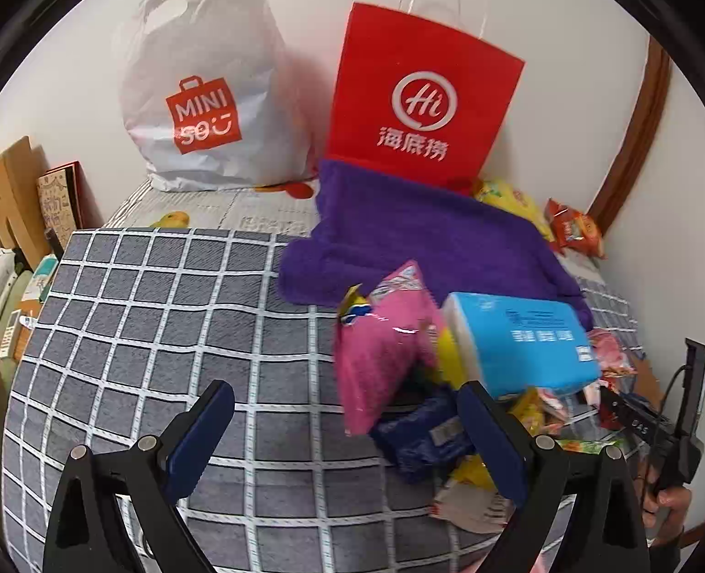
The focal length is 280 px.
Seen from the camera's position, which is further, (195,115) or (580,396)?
(195,115)

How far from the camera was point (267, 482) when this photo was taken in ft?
0.437

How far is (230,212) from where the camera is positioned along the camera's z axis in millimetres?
305

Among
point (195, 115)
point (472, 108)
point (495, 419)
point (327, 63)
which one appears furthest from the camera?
point (327, 63)

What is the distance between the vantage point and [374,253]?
26.4cm

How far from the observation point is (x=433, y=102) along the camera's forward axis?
0.975 ft

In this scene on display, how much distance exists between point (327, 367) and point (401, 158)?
299 millimetres

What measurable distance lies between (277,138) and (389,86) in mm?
154

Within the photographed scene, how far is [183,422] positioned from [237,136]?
0.317 meters

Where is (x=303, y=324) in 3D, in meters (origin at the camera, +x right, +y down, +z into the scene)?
(-0.039, 0.030, 0.220)

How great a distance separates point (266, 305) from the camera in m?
0.223

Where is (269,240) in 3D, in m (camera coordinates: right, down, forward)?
(-0.081, -0.046, 0.268)

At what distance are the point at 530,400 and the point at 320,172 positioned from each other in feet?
1.096

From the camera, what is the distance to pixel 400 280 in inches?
7.72

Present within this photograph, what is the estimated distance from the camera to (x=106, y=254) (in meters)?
0.207

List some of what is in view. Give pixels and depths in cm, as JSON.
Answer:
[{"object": "checked cloth", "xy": [168, 335], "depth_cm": 18.4}]

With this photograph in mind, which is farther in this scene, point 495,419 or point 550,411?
point 550,411

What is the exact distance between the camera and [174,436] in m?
0.063
